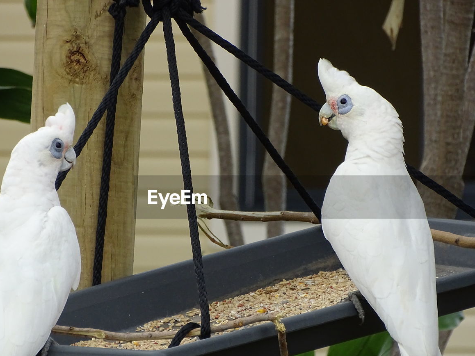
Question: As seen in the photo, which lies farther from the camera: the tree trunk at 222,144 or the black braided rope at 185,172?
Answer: tree trunk

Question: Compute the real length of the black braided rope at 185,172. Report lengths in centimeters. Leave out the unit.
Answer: 36.9

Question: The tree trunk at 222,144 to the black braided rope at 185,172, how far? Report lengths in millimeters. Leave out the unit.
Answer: 667

